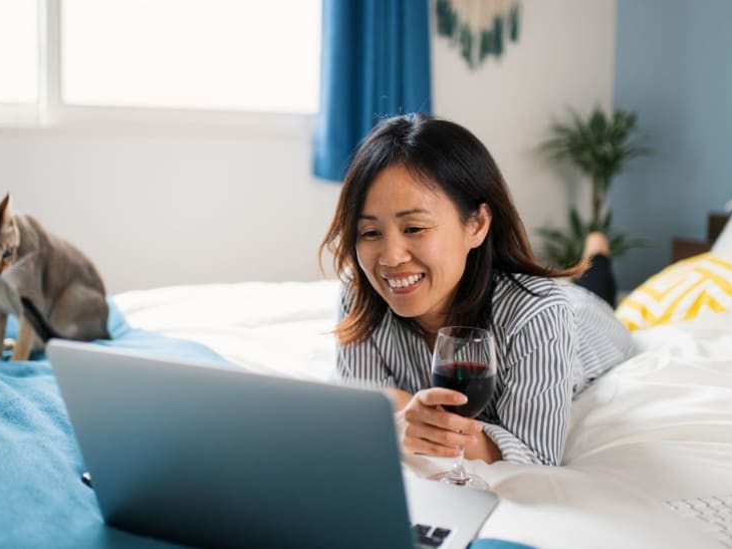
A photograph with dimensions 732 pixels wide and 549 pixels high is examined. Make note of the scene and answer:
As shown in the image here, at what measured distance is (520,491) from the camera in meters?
1.12

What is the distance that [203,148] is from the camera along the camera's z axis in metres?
3.45

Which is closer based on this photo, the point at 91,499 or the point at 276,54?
the point at 91,499

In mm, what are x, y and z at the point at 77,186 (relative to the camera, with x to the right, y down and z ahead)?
(-1118, -343, 3207)

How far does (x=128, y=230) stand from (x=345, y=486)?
2.79 m

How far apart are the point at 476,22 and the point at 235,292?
2.11m

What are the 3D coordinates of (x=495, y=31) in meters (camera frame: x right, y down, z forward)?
(0.63, -1.18, 4.06)

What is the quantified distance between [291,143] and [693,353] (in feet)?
7.19

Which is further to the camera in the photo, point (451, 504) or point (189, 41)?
point (189, 41)

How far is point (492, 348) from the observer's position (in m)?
1.07

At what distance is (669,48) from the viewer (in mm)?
3935

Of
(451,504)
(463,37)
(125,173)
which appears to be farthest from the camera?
(463,37)

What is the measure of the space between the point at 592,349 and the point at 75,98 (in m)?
2.44

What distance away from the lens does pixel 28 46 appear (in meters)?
3.18

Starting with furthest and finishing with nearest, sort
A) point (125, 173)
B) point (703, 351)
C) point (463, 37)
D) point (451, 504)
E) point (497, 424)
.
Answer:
point (463, 37), point (125, 173), point (703, 351), point (497, 424), point (451, 504)

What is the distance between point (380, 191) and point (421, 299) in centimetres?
18

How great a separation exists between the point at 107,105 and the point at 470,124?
5.68 ft

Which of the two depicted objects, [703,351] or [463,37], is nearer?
[703,351]

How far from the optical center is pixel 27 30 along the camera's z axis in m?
3.17

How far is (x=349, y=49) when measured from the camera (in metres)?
3.56

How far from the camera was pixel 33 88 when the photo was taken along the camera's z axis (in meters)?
3.22

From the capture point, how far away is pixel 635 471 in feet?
3.98

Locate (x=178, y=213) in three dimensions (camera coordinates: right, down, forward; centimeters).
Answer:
(-78, -25, 344)
